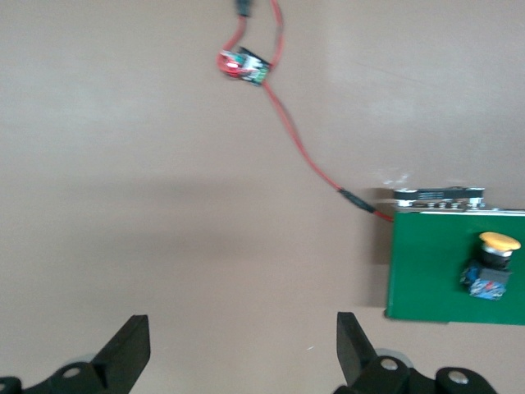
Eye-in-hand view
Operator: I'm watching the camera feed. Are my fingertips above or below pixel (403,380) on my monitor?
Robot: above
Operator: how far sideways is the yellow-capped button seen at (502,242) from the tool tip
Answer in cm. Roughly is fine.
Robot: right by 29
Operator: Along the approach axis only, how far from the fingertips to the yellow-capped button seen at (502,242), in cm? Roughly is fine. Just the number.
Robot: 21
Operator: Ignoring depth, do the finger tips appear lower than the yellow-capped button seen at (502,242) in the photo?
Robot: yes
